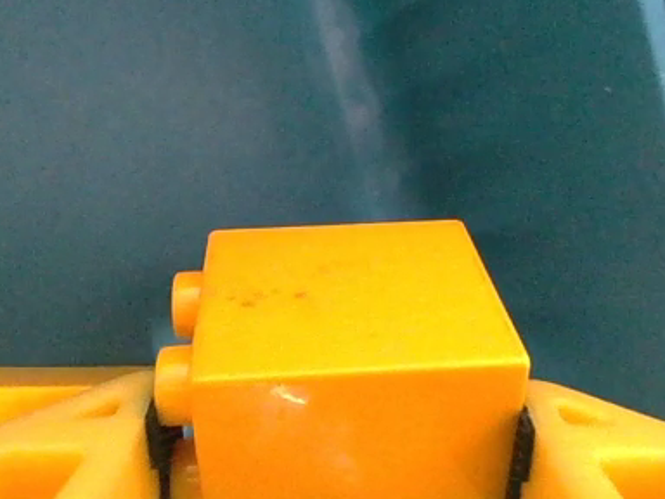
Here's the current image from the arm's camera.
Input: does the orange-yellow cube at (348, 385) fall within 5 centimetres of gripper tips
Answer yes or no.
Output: yes
